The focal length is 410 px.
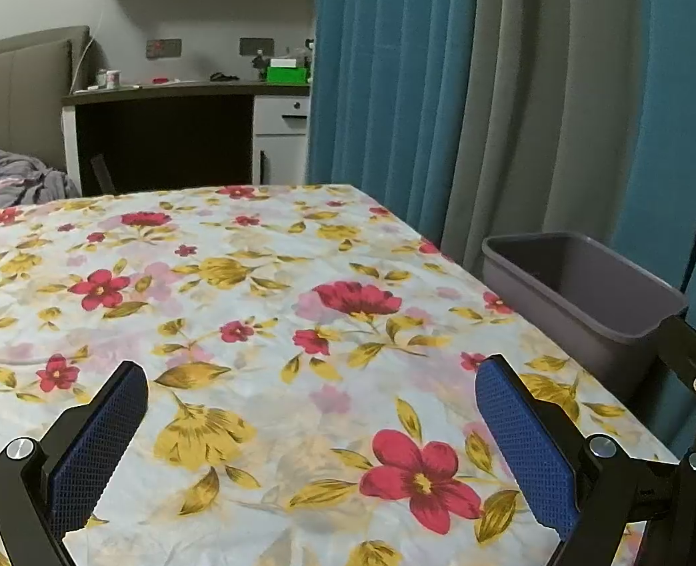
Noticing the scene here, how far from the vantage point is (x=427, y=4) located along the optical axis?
0.668 m

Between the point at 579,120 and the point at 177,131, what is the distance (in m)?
1.415

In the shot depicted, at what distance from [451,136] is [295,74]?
1159mm

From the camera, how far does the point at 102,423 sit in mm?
79

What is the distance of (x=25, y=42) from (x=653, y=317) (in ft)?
7.314

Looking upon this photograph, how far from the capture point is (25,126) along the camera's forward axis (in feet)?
3.772

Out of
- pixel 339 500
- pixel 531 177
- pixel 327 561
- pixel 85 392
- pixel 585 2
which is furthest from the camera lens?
pixel 531 177

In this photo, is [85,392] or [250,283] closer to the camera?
[85,392]

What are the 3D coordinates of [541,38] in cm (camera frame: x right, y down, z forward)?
(30.6, -36.1, 48.3)

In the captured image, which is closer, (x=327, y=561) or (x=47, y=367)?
(x=327, y=561)

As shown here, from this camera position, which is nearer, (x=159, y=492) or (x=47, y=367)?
(x=159, y=492)

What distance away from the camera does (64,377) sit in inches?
9.77

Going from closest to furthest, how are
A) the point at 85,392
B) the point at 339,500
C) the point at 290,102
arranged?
1. the point at 339,500
2. the point at 85,392
3. the point at 290,102

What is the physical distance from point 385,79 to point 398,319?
728 mm

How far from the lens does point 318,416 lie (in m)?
0.264

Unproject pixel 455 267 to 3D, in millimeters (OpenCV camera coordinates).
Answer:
(132, -18, 488)

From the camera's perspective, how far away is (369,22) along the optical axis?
89.9cm

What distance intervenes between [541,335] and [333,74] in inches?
42.81

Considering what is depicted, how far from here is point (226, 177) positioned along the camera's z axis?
4.885ft

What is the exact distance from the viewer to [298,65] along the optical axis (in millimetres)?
1547

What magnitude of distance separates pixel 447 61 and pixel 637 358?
55.3cm

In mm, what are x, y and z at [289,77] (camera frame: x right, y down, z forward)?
(-238, -880, 1566)

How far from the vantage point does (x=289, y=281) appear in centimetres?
41.7
